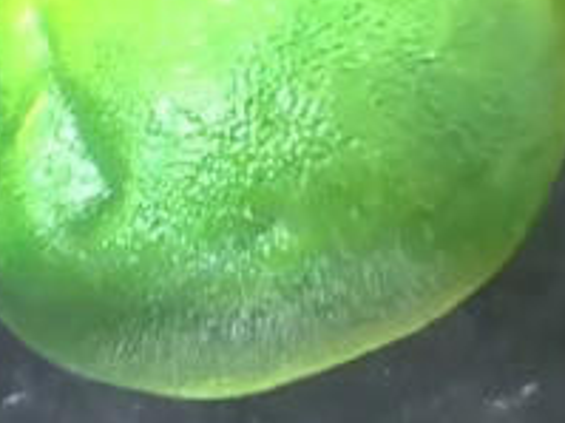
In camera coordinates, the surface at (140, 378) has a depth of 9.7 centimeters.
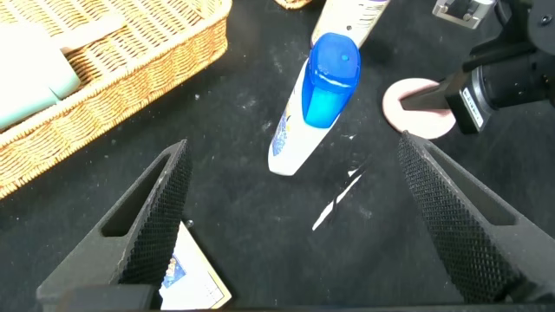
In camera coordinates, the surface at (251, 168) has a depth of 31.0 centimeters.
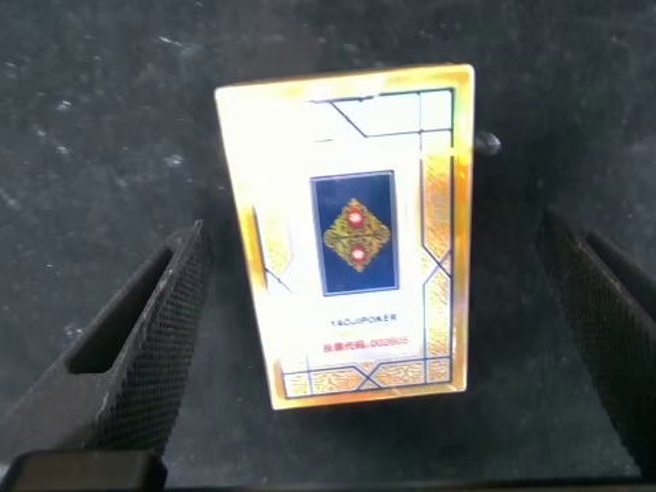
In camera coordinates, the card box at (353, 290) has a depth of 12.3 centimeters.
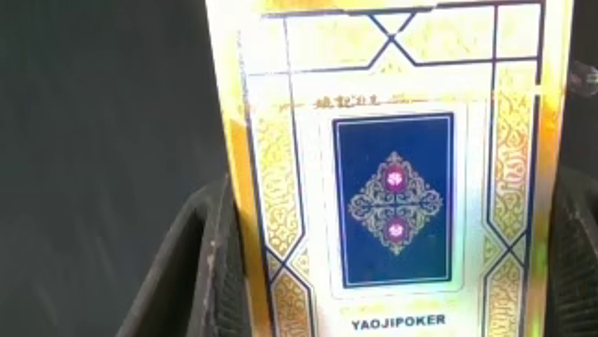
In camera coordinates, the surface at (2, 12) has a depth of 18.6 centimeters.
